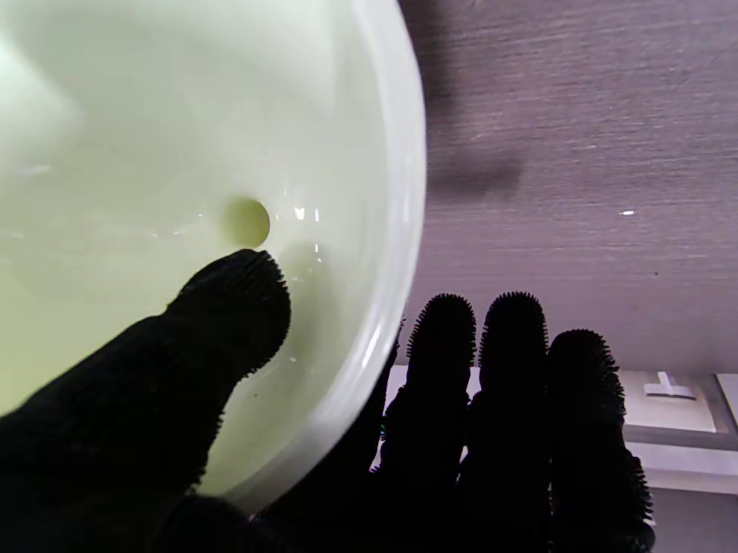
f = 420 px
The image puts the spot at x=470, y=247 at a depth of 188 mm.
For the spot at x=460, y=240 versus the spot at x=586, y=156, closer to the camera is the spot at x=586, y=156.
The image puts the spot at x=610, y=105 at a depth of 106 mm.
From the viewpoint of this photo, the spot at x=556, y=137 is 119 mm away.
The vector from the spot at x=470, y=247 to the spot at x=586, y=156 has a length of 71 mm.
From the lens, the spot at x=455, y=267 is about 210 mm away.
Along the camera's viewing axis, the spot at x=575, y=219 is 157 mm out.
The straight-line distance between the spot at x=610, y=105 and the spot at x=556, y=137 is 16 mm.
